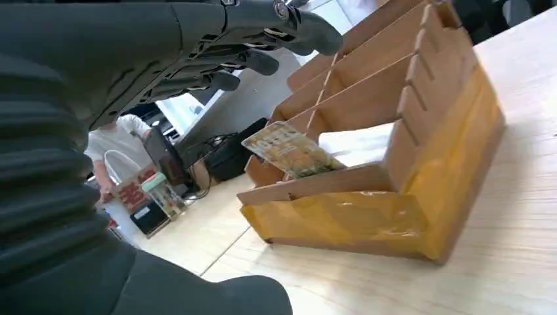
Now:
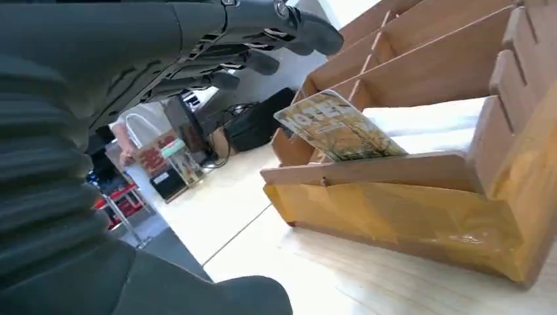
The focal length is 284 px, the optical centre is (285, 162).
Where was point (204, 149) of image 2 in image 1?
[185, 181]
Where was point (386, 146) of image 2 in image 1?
[330, 161]
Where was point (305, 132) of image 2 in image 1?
[268, 155]
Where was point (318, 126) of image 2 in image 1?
[278, 150]
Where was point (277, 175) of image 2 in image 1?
[251, 196]
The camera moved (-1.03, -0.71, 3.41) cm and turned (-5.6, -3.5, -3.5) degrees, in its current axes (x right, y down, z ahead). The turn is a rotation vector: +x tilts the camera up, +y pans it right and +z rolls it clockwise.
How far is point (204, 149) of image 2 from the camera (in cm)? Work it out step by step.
Match in image 1: (185, 181)
Lens distortion: small
With the camera's turn undone = (185, 181) rotated by (5.6, 3.5, 3.5) degrees = (204, 148)
Shift in y = 148 - 149 = -1 px, too small to triangulate
Estimated depth ≈ 125.1 cm
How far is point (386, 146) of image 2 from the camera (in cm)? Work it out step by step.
Match in image 1: (330, 161)
Lens distortion: small
With the camera's turn undone = (330, 161) rotated by (5.6, 3.5, 3.5) degrees = (349, 136)
Shift in x = 349 - 386 = -37 px
Pixels from centre = 349 - 285 = 64 px
Depth = (focal length · move right - pixels from centre · move ahead) / shift = (284 · (-1.03) - 64 · 3.41) / (-37) = (-292.52 - 218.24) / (-37) = -510.76 / (-37) = 13.8 cm
